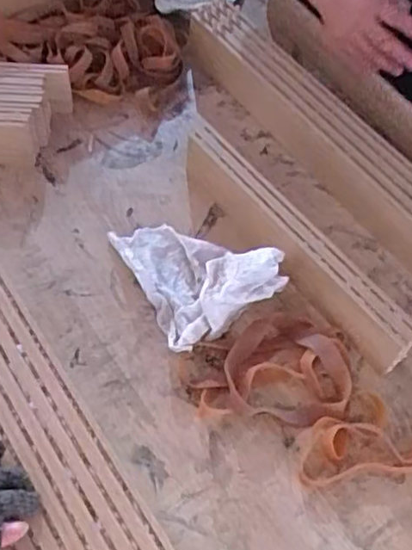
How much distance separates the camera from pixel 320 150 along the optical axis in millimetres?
774

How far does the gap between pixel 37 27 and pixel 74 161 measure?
22.6 centimetres

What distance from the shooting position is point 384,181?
71.5 centimetres

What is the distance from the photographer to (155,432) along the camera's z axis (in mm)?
594

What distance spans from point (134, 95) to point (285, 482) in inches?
21.60

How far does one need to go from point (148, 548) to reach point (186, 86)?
61.0 cm

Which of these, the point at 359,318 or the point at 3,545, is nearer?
the point at 3,545

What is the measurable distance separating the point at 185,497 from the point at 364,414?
0.643 feet

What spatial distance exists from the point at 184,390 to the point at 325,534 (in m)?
0.18

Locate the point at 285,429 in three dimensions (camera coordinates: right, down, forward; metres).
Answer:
(0.076, 0.148, 0.596)

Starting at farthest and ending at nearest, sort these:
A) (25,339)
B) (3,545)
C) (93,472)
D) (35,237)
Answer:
(35,237) > (25,339) > (93,472) > (3,545)

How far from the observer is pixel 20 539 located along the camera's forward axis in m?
0.46

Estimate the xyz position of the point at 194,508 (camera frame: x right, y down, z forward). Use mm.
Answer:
(-10, 208, 552)

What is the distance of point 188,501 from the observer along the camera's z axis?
1.822 ft

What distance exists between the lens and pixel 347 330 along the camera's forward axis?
0.66 m

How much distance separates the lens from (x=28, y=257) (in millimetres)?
697

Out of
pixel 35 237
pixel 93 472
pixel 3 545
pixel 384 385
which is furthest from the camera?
pixel 35 237

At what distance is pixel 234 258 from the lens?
2.138 ft

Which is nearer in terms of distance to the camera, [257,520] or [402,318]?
[257,520]

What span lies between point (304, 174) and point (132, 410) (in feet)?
1.24

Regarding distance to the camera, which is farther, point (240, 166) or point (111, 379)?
point (240, 166)

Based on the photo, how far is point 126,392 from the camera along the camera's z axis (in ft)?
2.02

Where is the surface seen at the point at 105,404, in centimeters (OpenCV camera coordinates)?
(-9.9, 12.8, 60.7)
